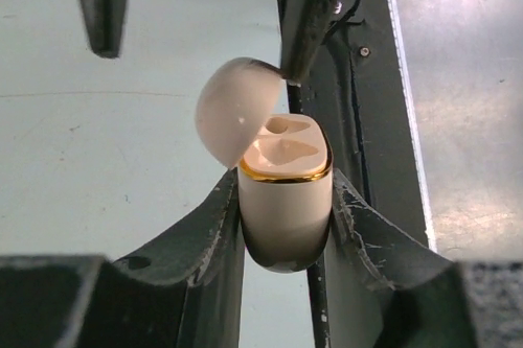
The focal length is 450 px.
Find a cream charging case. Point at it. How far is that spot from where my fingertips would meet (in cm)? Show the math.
Where the fingertips would meet: pixel (289, 179), depth ≈ 14.9 cm
Cream charging case: pixel (258, 141), depth ≈ 10.5 cm
Forward = object depth - fingertip depth = 10.5 - 14.9 = -4.4 cm
Right of the fingertips ≈ -0.7 cm
Down from the fingertips ≈ -1.4 cm
Straight-line distance = √(forward² + right² + down²) = √((-4.4)² + (-0.7)² + (-1.4)²) = 4.7 cm
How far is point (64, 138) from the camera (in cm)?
35.2
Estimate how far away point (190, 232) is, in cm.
9.3
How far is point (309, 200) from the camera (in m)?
0.100
